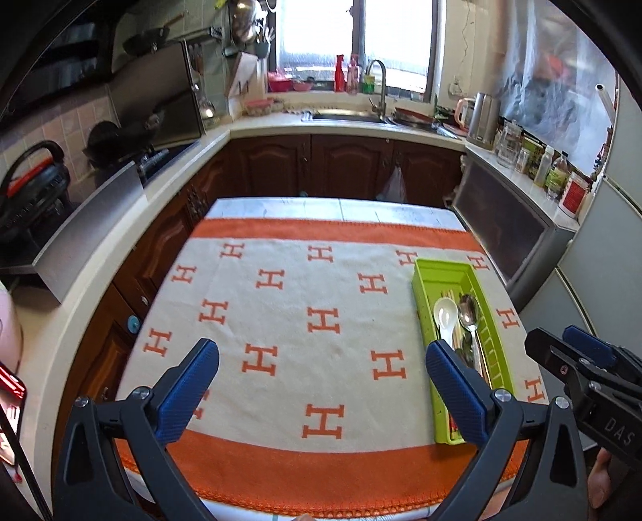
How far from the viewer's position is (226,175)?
95.9 cm

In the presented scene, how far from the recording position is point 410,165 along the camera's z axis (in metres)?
1.023

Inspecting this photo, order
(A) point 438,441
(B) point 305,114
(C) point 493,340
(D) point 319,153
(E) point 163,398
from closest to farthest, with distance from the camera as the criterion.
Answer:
1. (E) point 163,398
2. (A) point 438,441
3. (C) point 493,340
4. (D) point 319,153
5. (B) point 305,114

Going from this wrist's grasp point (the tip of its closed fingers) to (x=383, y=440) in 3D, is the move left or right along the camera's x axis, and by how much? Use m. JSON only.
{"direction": "right", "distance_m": 0.078}

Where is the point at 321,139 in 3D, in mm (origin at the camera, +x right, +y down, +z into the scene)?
(9, -566, 947)

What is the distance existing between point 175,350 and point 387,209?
56.8 centimetres

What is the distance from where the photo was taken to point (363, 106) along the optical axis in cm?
126.1

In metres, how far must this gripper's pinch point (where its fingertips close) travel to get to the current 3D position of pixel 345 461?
0.210

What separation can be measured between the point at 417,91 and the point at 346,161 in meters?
0.913

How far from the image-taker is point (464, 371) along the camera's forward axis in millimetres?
80

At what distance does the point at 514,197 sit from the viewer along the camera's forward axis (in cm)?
66.1

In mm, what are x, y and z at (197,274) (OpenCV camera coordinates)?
(-231, 4, 428)

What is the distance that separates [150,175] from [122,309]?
40.7cm

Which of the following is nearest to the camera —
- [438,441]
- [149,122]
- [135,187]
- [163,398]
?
[163,398]

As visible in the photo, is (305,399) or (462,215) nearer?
(305,399)

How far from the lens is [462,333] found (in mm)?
339

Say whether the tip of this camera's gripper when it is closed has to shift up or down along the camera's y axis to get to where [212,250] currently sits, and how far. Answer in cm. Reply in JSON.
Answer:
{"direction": "up", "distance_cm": 8.0}

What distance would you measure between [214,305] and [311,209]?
0.339 m

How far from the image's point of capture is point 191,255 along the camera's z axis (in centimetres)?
46.5

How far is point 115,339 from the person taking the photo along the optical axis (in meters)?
0.351

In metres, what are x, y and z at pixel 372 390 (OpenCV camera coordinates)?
(0.068, 0.154, 0.290)

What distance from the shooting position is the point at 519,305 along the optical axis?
69.1cm

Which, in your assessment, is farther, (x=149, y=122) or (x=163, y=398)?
(x=149, y=122)

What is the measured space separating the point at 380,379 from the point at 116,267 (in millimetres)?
486

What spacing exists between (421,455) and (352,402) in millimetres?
118

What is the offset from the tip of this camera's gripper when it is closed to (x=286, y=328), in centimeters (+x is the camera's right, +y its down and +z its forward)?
(-4.9, 4.9, 22.5)

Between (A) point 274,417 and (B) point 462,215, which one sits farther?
(B) point 462,215
